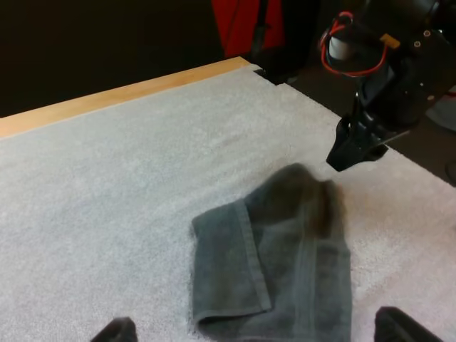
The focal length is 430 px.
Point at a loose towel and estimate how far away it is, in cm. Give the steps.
Pixel: (284, 271)
Opposite edges: (194, 252), (349, 252)
Apparent size = 349 - 194 = 155 px
Actual size ~ 18.1 cm
Depth = focal length * actual size / apparent size = 430 * 18.1 / 155 = 50.2 cm
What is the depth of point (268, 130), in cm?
67.8
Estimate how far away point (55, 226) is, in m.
0.461
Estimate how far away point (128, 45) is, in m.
0.768
